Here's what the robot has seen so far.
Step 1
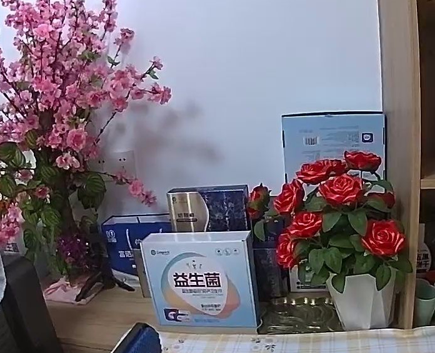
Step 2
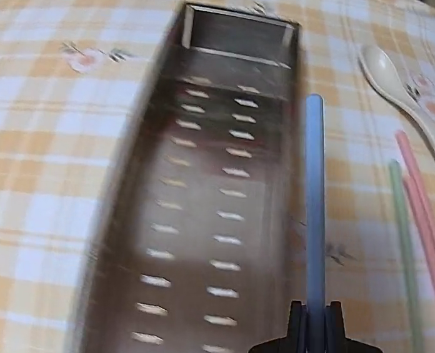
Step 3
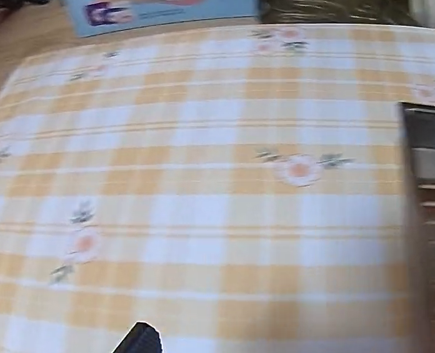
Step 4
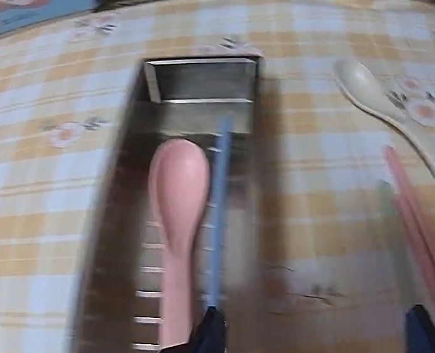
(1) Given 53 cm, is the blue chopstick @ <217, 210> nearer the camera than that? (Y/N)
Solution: Y
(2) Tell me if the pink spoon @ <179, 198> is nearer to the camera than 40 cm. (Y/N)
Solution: Y
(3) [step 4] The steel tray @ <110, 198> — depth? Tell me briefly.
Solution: Looks like 22.5 cm.
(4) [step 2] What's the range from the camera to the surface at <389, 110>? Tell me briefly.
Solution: 30.3 cm from the camera.
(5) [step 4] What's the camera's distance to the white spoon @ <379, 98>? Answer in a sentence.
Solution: It's about 29.2 cm away.
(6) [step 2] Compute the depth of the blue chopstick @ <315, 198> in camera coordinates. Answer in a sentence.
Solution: It's 12.6 cm away.
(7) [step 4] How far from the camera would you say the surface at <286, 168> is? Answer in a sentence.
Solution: Its depth is about 27.0 cm.
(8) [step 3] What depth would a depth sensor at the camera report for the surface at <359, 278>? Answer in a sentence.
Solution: That's 22.0 cm.
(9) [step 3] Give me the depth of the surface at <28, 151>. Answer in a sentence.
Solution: I'd estimate 35.2 cm.
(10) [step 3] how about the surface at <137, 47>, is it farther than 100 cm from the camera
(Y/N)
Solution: N
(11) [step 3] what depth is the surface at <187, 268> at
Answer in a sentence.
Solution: It's 24.6 cm away.
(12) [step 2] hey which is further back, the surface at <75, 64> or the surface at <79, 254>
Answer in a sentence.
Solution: The surface at <75, 64> is more distant.
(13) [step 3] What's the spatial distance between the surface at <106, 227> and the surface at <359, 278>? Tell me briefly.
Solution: Roughly 18.2 cm.
